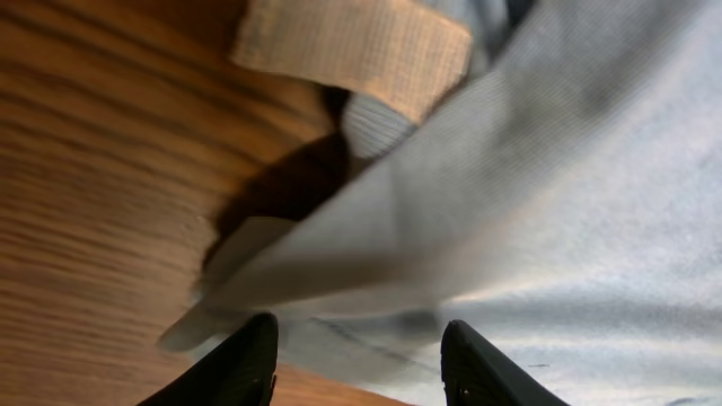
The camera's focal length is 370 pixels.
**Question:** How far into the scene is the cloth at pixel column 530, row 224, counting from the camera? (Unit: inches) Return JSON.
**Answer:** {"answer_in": 4.5}

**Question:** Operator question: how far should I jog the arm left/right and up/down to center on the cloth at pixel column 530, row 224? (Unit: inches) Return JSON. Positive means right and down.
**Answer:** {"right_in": 2.1, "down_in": -0.6}

